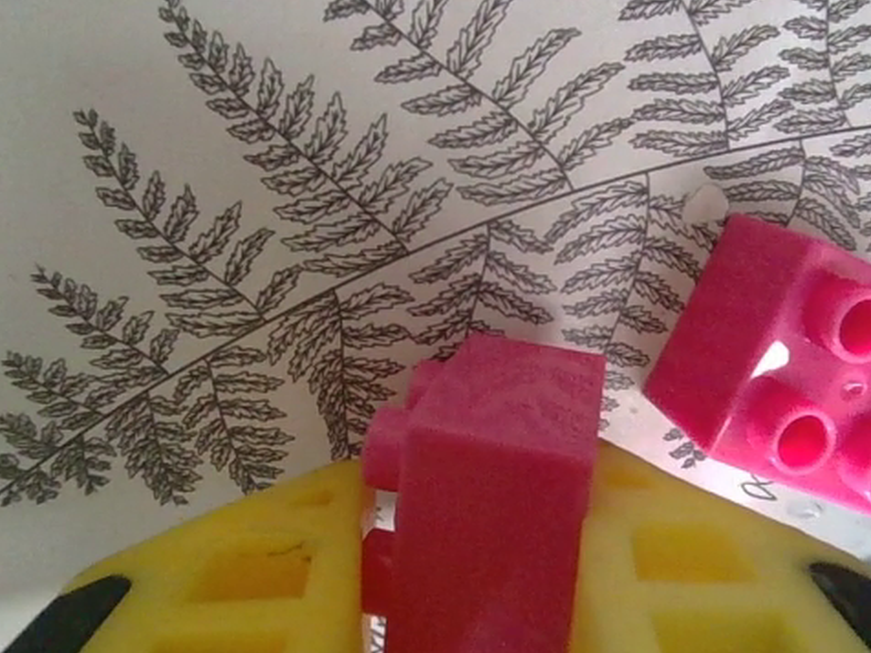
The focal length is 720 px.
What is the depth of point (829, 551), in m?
0.065
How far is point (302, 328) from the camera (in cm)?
9.8
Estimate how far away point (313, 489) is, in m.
0.082
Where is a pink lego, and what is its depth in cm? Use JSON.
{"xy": [809, 370], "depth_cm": 9.3}
